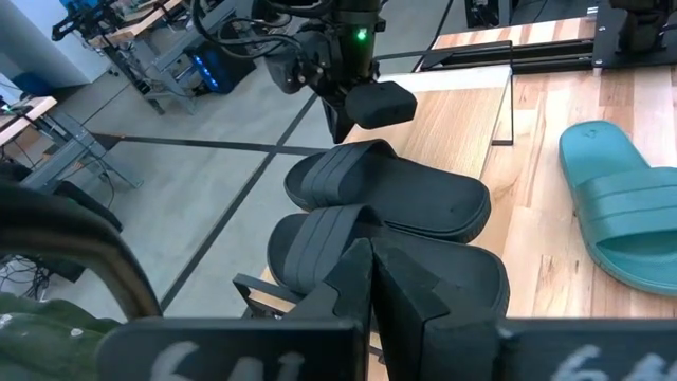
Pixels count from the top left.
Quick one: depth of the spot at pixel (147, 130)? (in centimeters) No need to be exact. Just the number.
345
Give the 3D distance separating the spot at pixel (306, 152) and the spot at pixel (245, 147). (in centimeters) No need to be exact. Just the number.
59
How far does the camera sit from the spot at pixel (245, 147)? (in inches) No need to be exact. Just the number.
100
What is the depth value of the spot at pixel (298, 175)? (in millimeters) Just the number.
430
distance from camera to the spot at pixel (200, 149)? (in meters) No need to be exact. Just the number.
2.78
